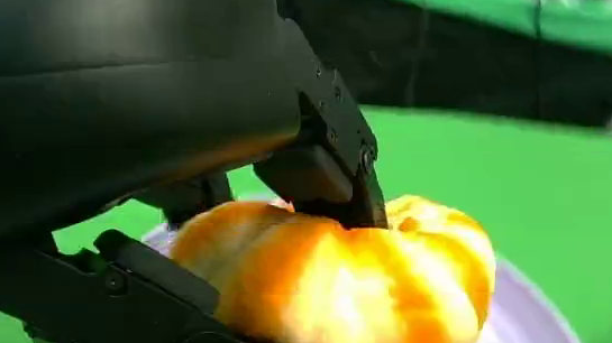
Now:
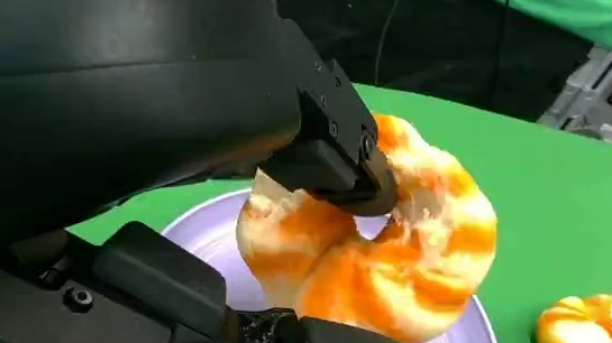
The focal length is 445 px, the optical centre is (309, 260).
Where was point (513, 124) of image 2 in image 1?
[565, 138]
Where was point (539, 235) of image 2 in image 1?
out of view
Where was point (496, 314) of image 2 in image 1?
[581, 331]
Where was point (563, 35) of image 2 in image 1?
[605, 59]
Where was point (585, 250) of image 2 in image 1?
out of view
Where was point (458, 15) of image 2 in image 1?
[488, 52]
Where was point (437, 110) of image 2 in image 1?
[475, 129]
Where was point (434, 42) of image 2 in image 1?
[465, 82]
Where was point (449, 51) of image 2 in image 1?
[483, 89]
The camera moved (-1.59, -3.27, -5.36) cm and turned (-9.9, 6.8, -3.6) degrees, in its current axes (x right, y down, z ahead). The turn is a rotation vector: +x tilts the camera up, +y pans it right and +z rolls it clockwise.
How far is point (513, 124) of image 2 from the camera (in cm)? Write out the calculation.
Same point in image 1: (565, 138)
Lens distortion: small
With the camera's turn undone = (565, 138) rotated by (9.9, -6.8, 3.6) degrees = (521, 76)
Disparity in y = 76 − 124 = -48 px
Pixels from centre = 76 − 260 = -184 px
Depth = (focal length × move down − pixels from centre × move ahead) ÷ disparity = (445 × (-3.27) − (-184) × (-5.36)) ÷ (-48) = (-1455.15 − 986.24) ÷ (-48) = -2441.39 ÷ (-48) = 50.9 cm
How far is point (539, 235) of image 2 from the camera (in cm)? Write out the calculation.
Same point in image 1: out of view, so can't triangulate
Depth ≈ 37.0 cm
